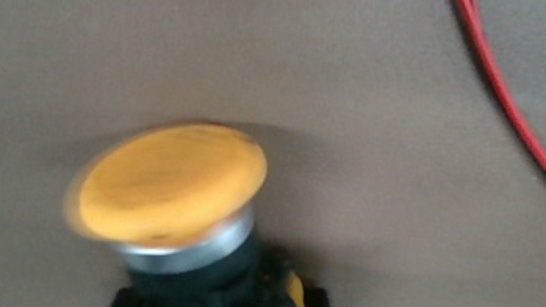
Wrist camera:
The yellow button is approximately 4.0 cm in width.
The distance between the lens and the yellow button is 12.4 cm.
